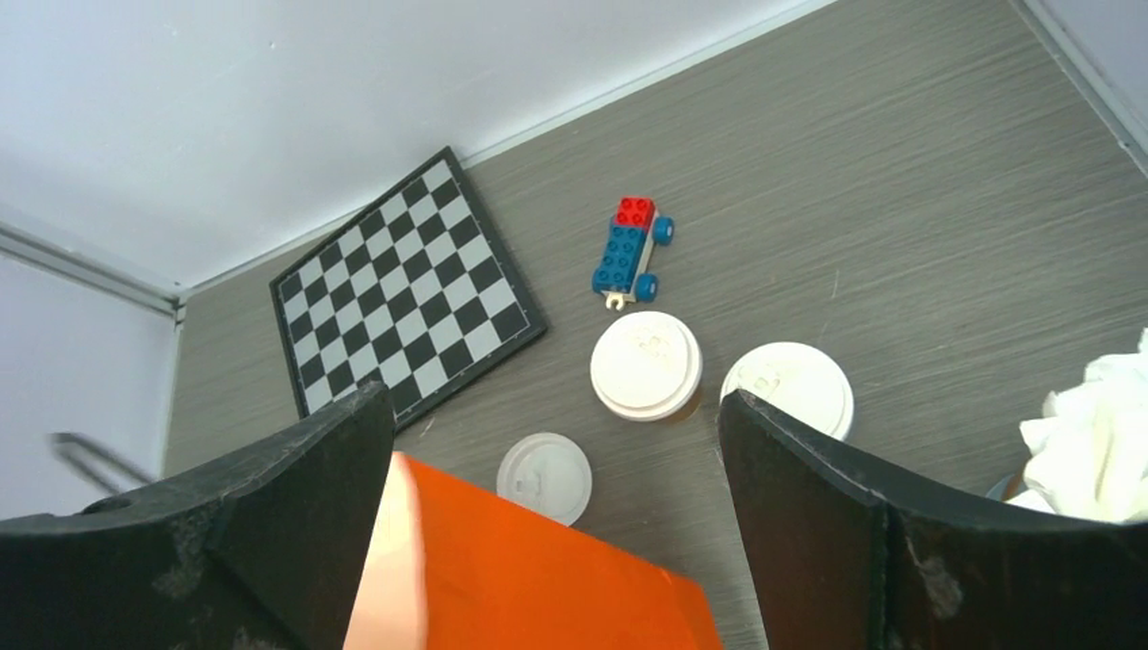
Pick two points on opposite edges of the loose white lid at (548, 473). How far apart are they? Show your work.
Real span ≈ 9.0 cm
Edges: (507, 455), (591, 492)
Span in the image = √((591 - 507)² + (492 - 455)²) = 92 px
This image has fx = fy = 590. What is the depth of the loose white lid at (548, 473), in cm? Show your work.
Distance = focal length · real span / span in the image = 590 · 9.0 / 92 = 57.7 cm
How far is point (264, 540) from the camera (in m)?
0.087
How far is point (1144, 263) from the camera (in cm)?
43.6
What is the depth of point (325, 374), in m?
0.701
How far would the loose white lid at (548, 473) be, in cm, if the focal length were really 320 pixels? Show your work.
Distance = focal length · real span / span in the image = 320 · 9.0 / 92 = 31.3 cm
